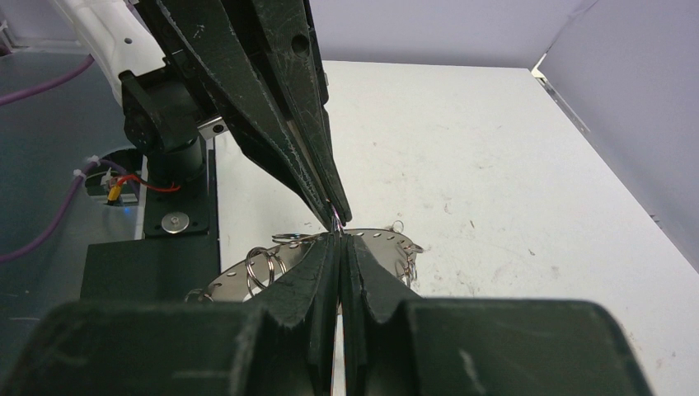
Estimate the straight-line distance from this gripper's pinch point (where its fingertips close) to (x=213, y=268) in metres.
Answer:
0.294

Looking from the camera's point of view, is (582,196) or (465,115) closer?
(582,196)

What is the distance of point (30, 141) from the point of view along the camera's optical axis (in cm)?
45.1

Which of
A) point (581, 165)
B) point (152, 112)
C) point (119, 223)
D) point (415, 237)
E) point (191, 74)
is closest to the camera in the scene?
point (191, 74)

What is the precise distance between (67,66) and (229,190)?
13.62 inches

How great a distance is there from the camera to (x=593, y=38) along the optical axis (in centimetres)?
73.3

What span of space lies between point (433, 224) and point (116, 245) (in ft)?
1.285

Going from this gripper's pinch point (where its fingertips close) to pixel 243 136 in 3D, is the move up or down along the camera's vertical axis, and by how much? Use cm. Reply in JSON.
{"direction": "up", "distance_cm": 5.0}

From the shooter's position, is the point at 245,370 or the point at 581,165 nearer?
the point at 245,370

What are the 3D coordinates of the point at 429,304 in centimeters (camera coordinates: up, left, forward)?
(-1.1, -0.8, 3.5)

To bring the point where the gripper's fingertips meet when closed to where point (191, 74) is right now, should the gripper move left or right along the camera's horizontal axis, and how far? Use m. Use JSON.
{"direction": "left", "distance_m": 0.071}

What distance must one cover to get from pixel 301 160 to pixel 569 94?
0.853 m

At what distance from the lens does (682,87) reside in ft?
1.953

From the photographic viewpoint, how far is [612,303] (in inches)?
19.20

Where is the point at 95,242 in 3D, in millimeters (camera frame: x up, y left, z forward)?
(-49, 278, 390)

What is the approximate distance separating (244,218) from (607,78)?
2.477ft

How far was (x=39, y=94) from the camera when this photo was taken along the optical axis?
0.499 m

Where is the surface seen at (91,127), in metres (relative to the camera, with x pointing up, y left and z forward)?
(0.095, 0.349, 0.483)

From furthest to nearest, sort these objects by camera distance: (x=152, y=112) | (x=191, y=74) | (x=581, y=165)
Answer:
(x=581, y=165) > (x=152, y=112) > (x=191, y=74)

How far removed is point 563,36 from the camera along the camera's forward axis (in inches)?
31.25

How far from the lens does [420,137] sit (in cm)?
61.4

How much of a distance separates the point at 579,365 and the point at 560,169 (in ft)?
2.359

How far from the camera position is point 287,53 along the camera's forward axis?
0.149 metres

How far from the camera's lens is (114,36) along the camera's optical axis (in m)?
0.349

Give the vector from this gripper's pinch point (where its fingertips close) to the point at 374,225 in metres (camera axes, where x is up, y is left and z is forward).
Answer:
(-0.020, -0.040, 0.333)

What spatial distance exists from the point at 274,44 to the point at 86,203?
15.44 inches

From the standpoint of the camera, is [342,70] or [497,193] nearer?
[497,193]
